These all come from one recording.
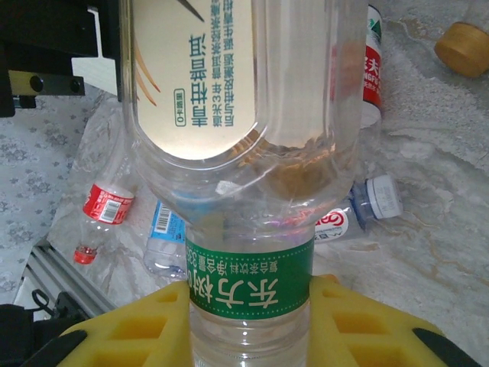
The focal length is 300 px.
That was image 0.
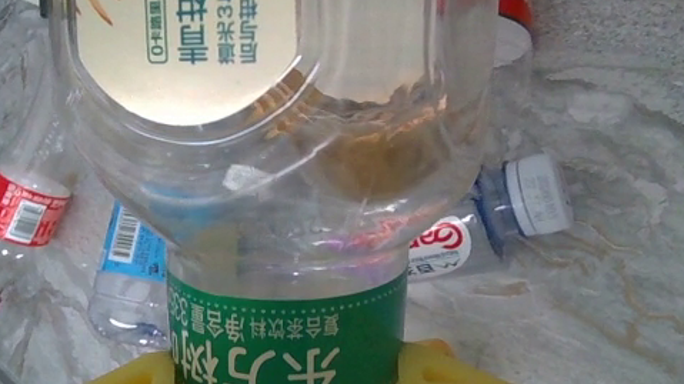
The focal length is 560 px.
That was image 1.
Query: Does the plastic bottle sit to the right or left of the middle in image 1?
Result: Left
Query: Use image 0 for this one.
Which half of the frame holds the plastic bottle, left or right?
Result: Left
